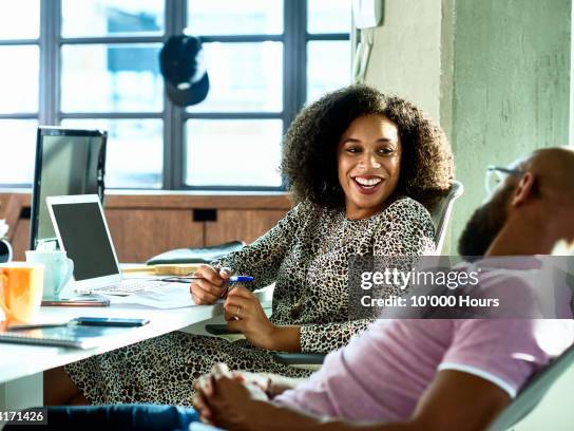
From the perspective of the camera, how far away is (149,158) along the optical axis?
557 cm

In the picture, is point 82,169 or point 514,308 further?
point 82,169

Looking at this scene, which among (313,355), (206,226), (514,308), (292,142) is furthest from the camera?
(206,226)

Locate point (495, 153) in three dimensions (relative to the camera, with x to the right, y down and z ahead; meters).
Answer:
(0.70, -0.21, 3.02)

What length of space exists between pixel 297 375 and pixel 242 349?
0.16 meters

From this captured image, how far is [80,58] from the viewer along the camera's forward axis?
5.63 m

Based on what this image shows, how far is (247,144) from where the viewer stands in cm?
552

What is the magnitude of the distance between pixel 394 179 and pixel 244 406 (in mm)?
1205

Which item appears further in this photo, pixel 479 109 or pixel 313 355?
pixel 479 109

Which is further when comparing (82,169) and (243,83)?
(243,83)

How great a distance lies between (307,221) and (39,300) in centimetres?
97

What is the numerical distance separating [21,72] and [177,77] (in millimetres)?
1131

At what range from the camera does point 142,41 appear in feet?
18.0

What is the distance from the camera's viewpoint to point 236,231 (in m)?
5.06

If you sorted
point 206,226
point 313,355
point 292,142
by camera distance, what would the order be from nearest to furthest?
1. point 313,355
2. point 292,142
3. point 206,226

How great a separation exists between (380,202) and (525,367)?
1.26m

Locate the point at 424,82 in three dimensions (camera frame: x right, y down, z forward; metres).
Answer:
(0.47, -0.45, 3.10)

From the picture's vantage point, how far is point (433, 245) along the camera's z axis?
2235 mm

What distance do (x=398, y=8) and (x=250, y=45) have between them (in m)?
2.22

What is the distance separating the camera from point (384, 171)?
235 centimetres

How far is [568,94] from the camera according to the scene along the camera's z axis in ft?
10.3

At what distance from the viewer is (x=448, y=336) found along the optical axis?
120 cm

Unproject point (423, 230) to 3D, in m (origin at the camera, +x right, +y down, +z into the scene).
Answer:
(0.34, 0.04, 2.22)
